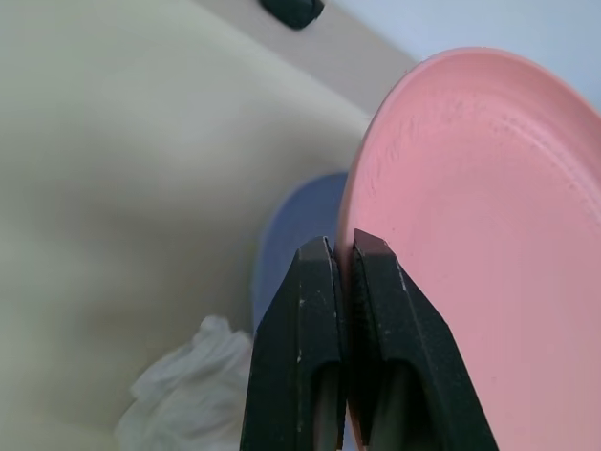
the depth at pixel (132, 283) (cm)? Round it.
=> about 16 centimetres
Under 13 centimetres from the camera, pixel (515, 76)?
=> no
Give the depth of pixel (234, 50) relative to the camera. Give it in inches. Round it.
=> about 12 inches
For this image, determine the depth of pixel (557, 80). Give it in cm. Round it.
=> about 17 centimetres
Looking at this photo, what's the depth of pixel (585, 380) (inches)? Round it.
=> about 6 inches
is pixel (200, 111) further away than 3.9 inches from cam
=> yes
